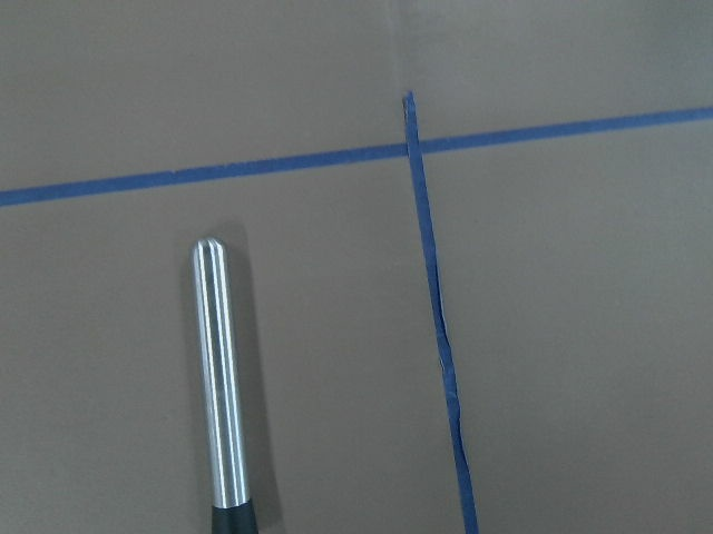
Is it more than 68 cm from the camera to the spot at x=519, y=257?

no

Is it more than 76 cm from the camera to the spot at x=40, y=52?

no

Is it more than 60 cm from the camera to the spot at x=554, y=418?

no

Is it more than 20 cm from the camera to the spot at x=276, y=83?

yes

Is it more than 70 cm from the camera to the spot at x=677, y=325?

no

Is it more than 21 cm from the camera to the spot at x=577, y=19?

yes

